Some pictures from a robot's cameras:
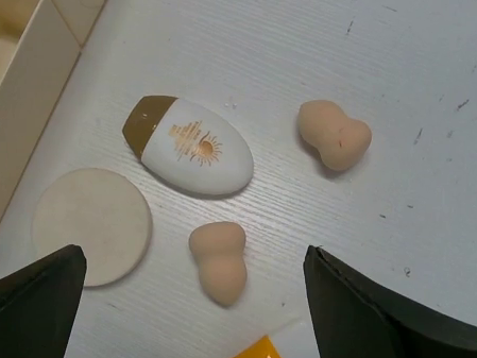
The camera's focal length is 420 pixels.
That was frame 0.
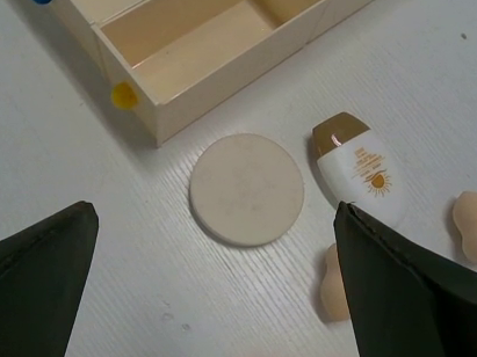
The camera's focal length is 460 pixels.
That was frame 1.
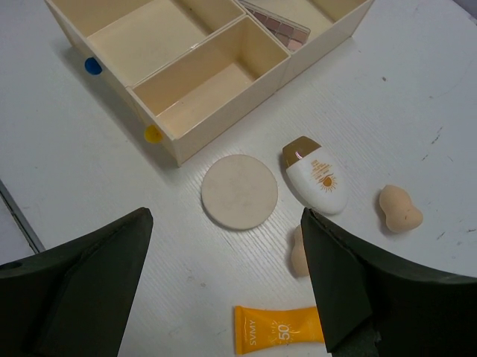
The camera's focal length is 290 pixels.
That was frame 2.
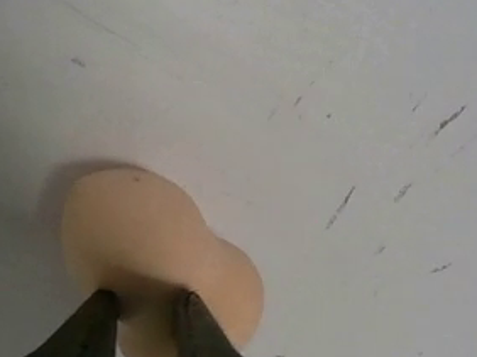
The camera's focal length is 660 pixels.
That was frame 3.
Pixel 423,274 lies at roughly 24 centimetres from the camera.
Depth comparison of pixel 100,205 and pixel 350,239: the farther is pixel 350,239.
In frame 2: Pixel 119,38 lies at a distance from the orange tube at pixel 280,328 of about 40 centimetres.
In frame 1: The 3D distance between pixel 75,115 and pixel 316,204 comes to 20 centimetres.
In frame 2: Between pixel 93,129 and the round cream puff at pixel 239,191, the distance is 19 centimetres.
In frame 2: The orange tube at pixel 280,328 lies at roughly 28 centimetres from the camera.
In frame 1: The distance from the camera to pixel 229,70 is 32 centimetres.
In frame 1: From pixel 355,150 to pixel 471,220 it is 11 centimetres.
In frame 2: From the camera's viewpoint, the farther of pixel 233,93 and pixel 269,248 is pixel 233,93.
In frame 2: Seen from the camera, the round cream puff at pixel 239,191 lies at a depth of 33 centimetres.
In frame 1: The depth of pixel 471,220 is 35 centimetres.
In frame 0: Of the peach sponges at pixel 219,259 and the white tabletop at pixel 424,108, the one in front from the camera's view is the peach sponges.
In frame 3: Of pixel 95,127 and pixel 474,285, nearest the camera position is pixel 95,127.
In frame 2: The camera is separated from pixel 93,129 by 35 centimetres.
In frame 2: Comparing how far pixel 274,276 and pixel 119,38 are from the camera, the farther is pixel 119,38.
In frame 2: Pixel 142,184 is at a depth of 33 centimetres.
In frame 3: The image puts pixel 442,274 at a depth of 25 centimetres.
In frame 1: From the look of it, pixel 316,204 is 36 centimetres from the camera.
